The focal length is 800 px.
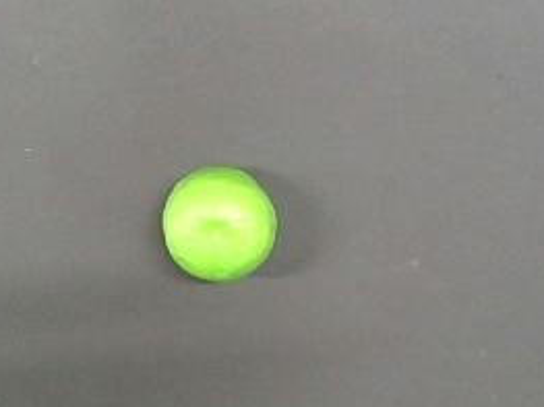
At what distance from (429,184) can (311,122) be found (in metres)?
0.096

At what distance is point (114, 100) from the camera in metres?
0.571

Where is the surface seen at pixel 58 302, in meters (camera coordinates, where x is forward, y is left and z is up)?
(0.602, 0.160, -0.075)

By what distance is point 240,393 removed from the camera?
613 millimetres

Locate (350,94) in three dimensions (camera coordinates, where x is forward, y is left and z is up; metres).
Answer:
(0.567, -0.056, 0.078)

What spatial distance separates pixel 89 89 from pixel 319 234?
195 mm

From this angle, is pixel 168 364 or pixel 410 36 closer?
pixel 410 36

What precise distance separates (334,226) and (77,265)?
0.192 metres

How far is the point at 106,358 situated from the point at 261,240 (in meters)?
0.172

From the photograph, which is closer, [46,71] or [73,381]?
[46,71]

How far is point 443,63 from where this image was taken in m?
0.562

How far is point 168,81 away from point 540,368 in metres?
0.351

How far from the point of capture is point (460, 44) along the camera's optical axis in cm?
55.9

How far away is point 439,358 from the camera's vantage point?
1.984 feet

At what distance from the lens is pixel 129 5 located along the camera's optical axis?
55.8 cm

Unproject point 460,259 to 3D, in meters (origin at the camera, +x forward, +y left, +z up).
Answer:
(0.589, -0.139, -0.041)

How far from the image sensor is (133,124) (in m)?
0.575

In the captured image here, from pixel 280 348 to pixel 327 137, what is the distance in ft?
0.536

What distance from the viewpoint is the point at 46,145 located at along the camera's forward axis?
57.9cm

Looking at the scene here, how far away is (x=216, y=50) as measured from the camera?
56.3cm
